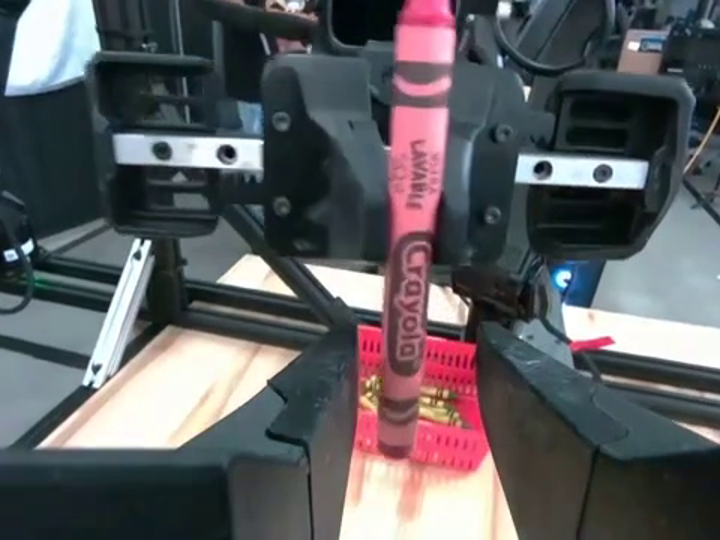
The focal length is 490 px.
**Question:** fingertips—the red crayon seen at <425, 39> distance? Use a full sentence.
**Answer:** The distance from the fingertips to the red crayon seen at <425, 39> is 6.5cm.

